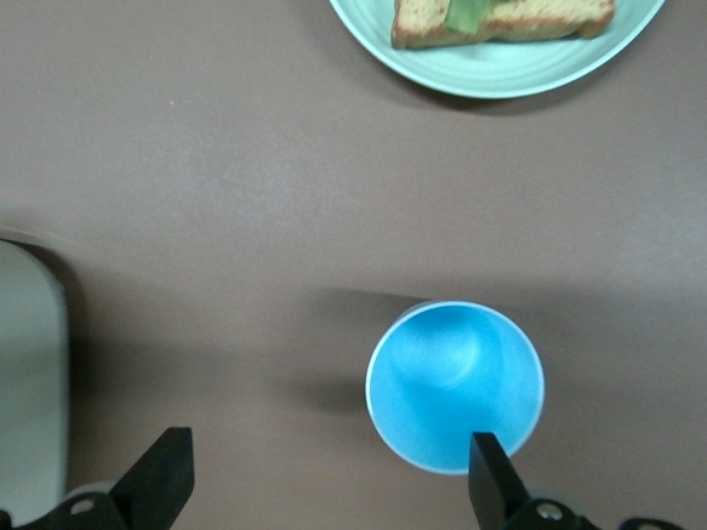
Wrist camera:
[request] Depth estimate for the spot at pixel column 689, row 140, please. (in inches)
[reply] 10.6in.
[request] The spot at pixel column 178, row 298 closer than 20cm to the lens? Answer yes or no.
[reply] No.
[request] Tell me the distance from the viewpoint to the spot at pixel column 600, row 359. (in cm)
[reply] 27.8cm.
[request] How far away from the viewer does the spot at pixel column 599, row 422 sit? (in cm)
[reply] 28.0cm.
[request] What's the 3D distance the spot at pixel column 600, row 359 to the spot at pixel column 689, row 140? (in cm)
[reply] 13.7cm.
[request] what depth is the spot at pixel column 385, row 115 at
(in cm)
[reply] 27.9cm.
